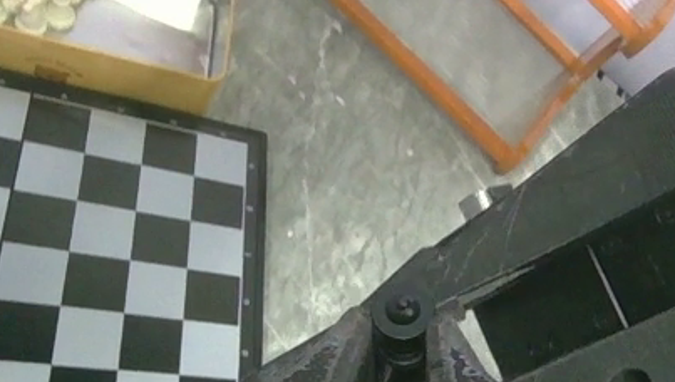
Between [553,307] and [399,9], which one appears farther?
[399,9]

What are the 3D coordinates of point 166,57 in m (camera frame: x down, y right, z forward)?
(-0.090, -0.114, 0.518)

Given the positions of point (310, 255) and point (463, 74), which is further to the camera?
point (463, 74)

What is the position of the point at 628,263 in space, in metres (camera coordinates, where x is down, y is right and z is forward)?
(0.017, 0.070, 0.165)

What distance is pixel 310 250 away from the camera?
49.3 cm

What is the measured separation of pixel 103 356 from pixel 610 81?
1.935 ft

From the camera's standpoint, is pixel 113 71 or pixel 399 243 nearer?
pixel 113 71

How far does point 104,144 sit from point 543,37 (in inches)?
17.34

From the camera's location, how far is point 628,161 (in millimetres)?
147

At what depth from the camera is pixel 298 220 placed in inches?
19.73

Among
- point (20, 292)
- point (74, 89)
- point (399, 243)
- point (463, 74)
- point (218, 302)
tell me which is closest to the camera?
point (20, 292)

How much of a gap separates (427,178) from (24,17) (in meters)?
0.292

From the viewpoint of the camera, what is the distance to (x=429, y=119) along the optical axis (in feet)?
1.971

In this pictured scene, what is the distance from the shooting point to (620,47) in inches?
20.68

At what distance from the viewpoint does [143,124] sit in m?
0.469

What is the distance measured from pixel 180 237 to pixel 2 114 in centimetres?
11.7

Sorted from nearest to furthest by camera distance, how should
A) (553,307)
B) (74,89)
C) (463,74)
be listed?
(553,307), (74,89), (463,74)

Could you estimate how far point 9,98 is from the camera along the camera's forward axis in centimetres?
43.9

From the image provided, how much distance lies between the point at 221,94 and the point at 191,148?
0.064 m

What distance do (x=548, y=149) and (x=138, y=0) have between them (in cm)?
36.4

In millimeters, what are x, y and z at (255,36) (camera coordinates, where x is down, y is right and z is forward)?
(-115, -59, 563)

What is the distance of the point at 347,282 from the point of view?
1.616ft

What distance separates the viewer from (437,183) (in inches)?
22.56
